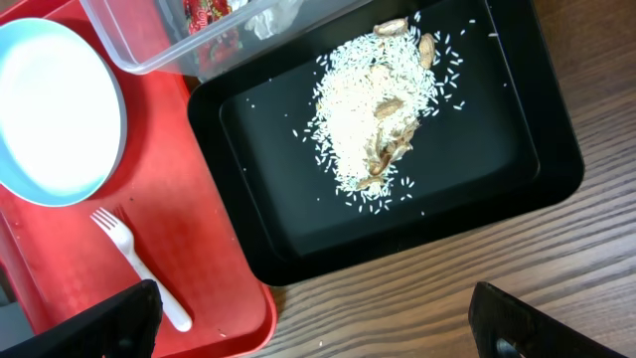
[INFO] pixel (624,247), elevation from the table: 0.0 inches
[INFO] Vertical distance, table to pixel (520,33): 0.9 inches
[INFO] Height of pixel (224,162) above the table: 0.7 inches
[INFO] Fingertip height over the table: 8.1 inches
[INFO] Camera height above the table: 11.5 inches
